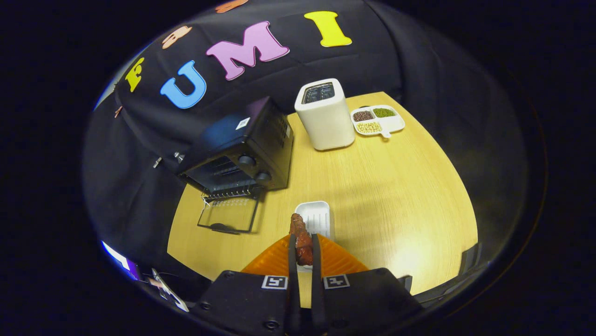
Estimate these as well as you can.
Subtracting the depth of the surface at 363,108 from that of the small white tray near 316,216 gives -18.5 centimeters.
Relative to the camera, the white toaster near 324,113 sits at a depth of 32.1 centimeters.
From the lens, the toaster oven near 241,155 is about 29.1 centimeters away.
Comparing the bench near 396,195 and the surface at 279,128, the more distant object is the surface at 279,128.
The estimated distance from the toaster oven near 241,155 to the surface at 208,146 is 14.0 centimeters.
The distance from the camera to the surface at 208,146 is 33.8 centimeters.
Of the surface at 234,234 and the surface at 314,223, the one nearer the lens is the surface at 314,223.
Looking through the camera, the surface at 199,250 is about 37.3 centimeters away.
